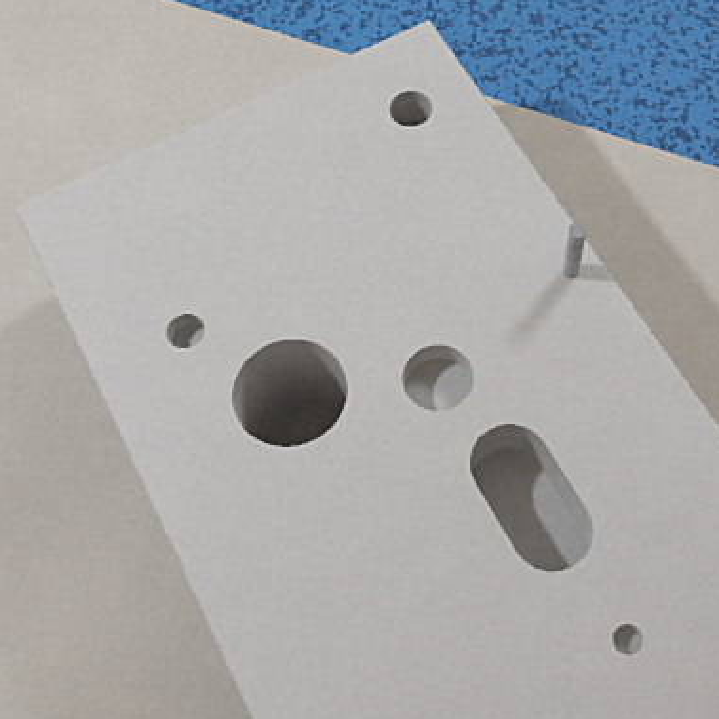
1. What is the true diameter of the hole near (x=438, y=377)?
Roughly 1.8 centimetres
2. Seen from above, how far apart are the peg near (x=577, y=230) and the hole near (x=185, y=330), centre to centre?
Roughly 10.0 centimetres
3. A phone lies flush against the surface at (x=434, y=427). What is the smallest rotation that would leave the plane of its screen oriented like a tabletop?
Roughly 0°
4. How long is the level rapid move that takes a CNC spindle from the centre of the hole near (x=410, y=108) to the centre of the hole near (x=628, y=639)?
Roughly 15.3 centimetres
